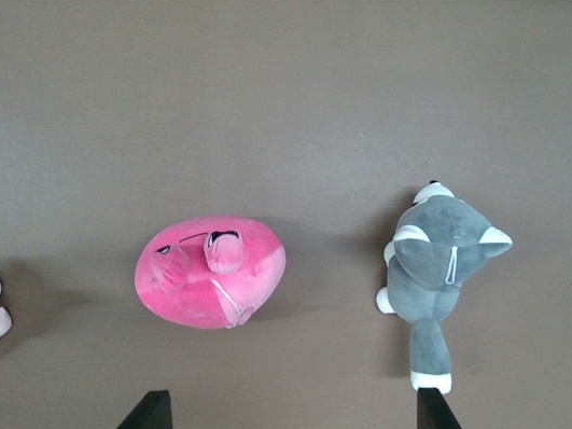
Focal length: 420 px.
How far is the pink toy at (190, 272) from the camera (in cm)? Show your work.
True span ~ 17.2 cm
Edge pixels: (136, 272), (282, 272)
Apparent span = 282 - 136 = 146 px
Depth = focal length * true span / apparent span = 420 * 17.2 / 146 = 49.5 cm
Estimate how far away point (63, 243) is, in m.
0.602
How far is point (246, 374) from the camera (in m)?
0.638
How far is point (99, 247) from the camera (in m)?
0.605
